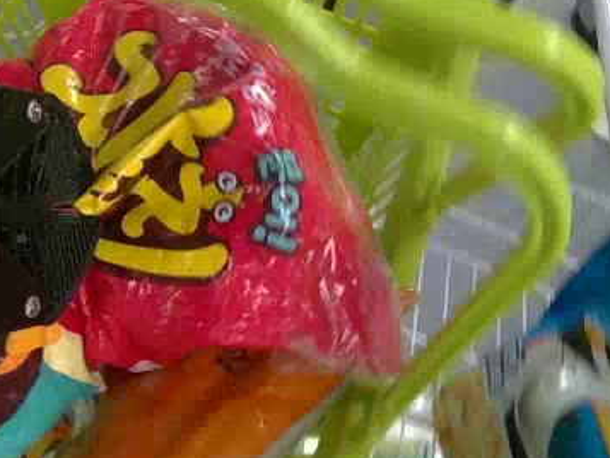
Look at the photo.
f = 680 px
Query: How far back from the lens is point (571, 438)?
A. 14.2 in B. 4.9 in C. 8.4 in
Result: A.
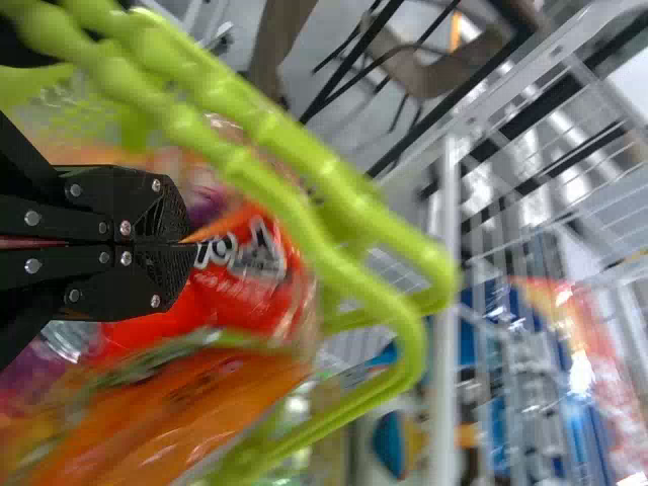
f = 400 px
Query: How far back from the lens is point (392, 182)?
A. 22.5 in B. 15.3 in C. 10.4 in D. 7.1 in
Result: B.
